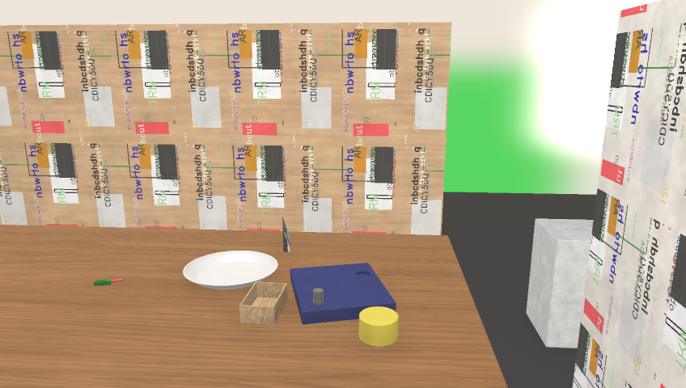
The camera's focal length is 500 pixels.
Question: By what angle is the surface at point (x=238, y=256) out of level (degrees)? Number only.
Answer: 36

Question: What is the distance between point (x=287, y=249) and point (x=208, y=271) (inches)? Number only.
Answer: 6.5

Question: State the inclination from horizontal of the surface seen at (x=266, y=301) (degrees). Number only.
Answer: 2

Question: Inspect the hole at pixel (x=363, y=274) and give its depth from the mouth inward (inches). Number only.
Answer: 0.2

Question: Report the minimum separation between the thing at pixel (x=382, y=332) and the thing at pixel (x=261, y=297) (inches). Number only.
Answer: 4.7

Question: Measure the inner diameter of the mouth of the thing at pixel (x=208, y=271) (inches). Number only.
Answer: 6.0

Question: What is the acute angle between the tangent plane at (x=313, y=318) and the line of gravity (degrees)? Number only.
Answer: 0

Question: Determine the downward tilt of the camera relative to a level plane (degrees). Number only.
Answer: 14

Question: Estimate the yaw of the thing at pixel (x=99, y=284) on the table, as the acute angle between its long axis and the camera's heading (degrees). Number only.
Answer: 71

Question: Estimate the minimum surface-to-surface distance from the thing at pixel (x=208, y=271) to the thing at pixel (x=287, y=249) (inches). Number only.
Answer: 2.4

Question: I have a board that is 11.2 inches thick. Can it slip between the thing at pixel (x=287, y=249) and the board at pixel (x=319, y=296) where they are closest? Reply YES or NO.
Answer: NO

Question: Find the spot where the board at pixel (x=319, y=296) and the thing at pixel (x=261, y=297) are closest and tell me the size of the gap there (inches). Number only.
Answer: 0.5

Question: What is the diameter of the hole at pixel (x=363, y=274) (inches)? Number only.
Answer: 0.9

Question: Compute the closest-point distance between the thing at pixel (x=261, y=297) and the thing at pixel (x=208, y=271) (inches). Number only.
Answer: 0.8

